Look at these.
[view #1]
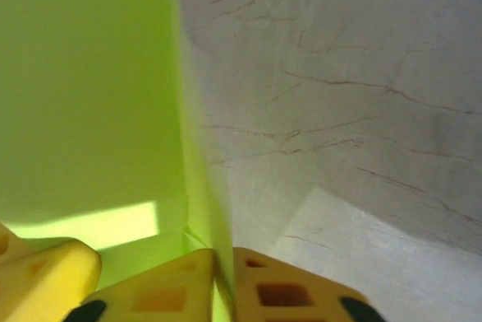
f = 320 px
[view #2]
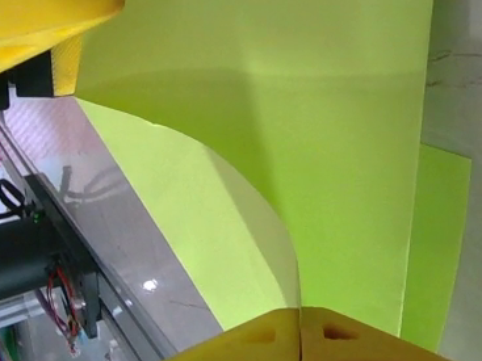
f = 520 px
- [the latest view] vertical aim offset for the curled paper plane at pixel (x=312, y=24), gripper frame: 4.4 cm up
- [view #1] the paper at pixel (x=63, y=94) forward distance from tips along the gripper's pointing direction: 1.6 cm
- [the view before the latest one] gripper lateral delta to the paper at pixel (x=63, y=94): 4.3 cm to the left
